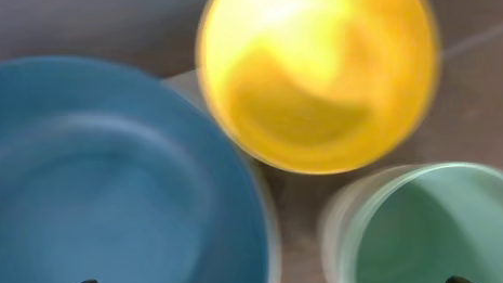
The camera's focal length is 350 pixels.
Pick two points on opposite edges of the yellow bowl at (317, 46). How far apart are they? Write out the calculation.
Physical size: about 12.6 cm
Edges: (199, 75), (436, 75)
Size in pixels = 436 - 199 = 237 px
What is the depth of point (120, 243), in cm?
21.6
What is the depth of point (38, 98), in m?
0.183
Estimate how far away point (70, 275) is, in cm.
21.2
